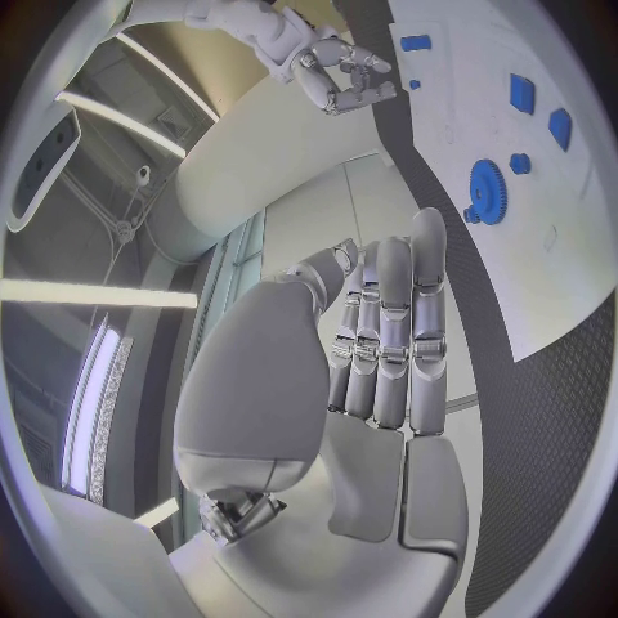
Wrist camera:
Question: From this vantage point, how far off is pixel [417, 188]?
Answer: 0.37 meters or so.

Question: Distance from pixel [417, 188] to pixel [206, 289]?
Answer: Approximately 1.90 meters.

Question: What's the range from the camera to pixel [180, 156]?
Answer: Close to 1.27 meters.

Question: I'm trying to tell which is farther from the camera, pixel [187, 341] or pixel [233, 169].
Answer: I think pixel [187, 341].

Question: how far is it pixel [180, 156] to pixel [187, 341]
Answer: It comes to 1.56 meters.

